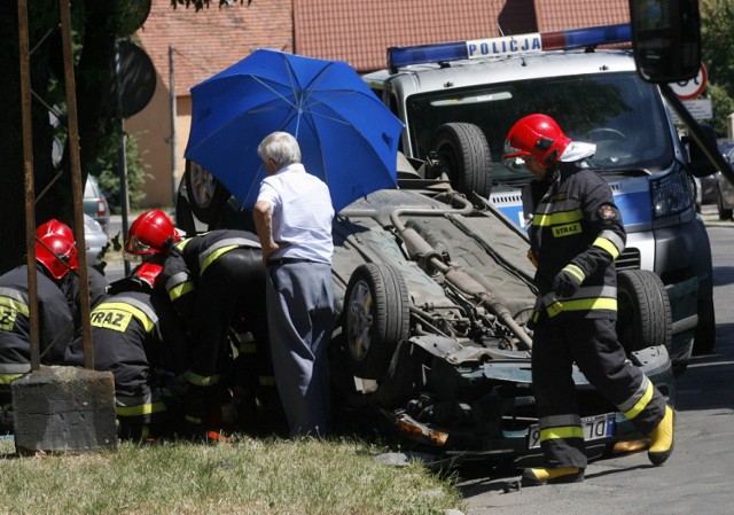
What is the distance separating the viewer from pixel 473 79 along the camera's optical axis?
2164cm

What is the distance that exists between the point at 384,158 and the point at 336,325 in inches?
85.4

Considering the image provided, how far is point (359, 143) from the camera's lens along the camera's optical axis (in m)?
18.4

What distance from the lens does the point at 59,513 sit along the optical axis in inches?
478

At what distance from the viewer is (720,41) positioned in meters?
70.6

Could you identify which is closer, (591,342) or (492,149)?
(591,342)

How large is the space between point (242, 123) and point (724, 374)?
13.3 ft

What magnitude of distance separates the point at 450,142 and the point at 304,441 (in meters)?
4.89

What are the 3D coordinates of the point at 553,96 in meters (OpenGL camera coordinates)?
(1.47, 1.27, -21.34)

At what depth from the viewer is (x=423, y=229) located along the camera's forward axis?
1806 cm

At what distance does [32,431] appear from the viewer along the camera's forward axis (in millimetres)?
15031

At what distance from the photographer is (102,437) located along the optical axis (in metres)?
15.1

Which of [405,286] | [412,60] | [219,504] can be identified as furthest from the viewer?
[412,60]

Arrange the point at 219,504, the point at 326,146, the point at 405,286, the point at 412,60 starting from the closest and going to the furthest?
the point at 219,504
the point at 405,286
the point at 326,146
the point at 412,60

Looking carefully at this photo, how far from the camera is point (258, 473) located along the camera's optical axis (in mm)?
13703

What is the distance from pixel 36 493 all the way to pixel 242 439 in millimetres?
2993

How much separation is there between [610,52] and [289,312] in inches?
281

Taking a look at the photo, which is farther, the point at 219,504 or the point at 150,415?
the point at 150,415

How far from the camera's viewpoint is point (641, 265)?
18.8 meters

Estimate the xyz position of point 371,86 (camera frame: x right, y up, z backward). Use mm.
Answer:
(34, 1455, -23016)

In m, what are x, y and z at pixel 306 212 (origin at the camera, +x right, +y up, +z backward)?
(-0.35, 0.26, -15.86)

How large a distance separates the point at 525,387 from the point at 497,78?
298 inches

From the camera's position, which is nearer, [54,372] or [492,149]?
[54,372]
